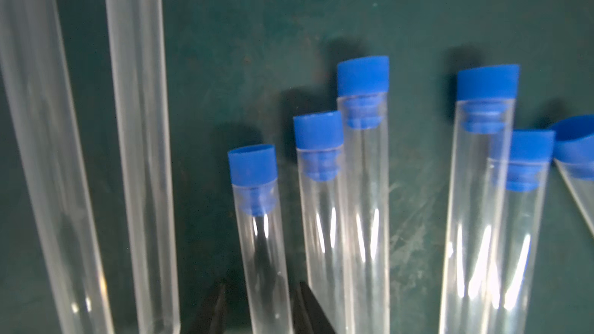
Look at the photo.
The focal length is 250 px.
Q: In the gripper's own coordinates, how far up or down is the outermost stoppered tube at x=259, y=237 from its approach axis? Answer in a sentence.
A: It's 2.8 cm up.
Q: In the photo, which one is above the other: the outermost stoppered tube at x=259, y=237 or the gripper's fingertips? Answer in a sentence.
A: The outermost stoppered tube at x=259, y=237 appears above the gripper's fingertips in the photo.
